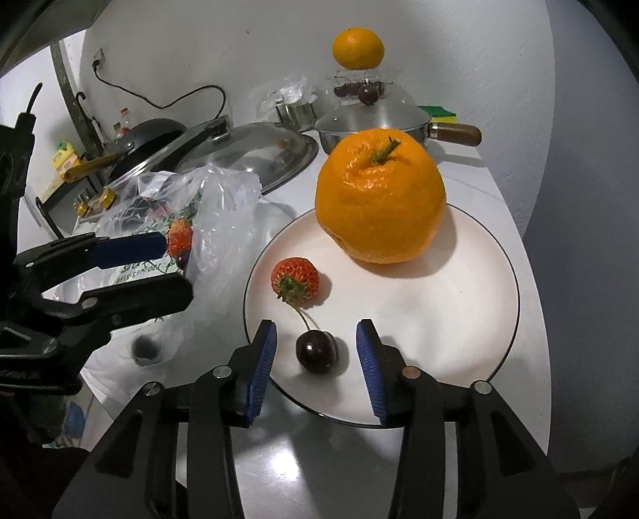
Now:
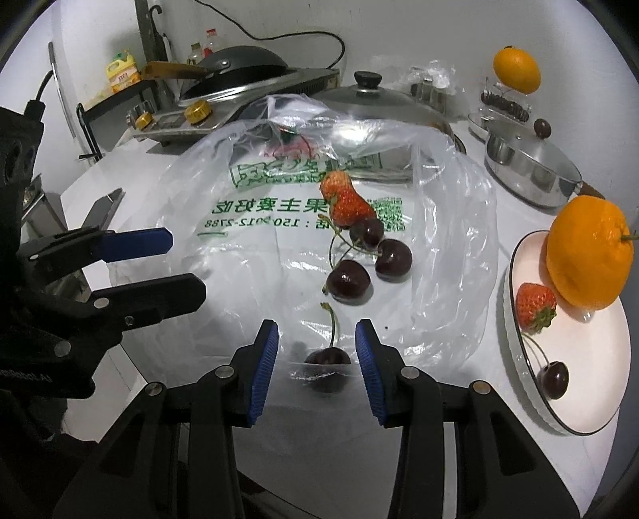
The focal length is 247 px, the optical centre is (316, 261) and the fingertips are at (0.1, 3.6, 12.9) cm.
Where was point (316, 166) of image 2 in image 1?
[175, 219]
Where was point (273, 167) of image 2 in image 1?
[153, 227]
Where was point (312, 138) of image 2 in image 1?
[165, 200]
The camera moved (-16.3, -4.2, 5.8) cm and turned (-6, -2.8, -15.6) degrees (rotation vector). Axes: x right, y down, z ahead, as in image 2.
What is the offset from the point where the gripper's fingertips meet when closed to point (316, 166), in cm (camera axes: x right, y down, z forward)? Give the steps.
In image 1: (175, 219)
Lens distortion: too large to triangulate
Depth by eye ≈ 25.6 cm
Right of the camera ≈ 0.0 cm
Down from the camera ≈ -10.4 cm
Offset = (right, down, depth) − fingertips = (0.0, -10.4, 25.6) − (0.1, 3.6, 12.9) = (-0.1, -14.0, 12.7) cm
Between the fingers? no
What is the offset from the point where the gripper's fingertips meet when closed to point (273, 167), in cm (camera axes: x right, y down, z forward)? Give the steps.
In image 1: (153, 227)
Lens distortion: too large to triangulate
Depth by eye ≈ 26.6 cm
Right of the camera ≈ -4.9 cm
Down from the camera ≈ -10.9 cm
Offset = (right, down, depth) − fingertips = (-4.9, -10.9, 26.6) − (0.1, 3.6, 12.9) = (-5.0, -14.5, 13.7) cm
Between the fingers? no
